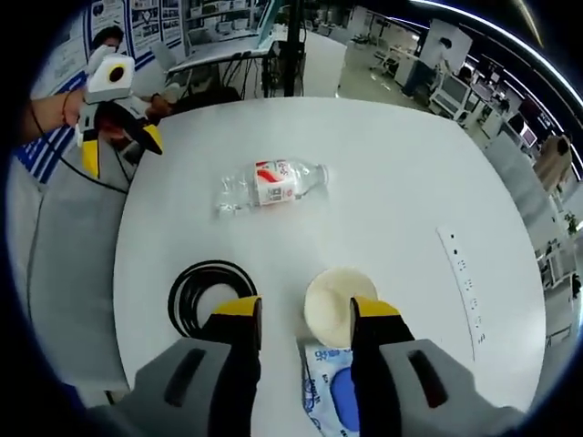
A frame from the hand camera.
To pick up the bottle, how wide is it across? roughly 5.8 centimetres
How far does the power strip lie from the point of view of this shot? roughly 26.7 centimetres
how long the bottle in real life roughly 15.5 centimetres
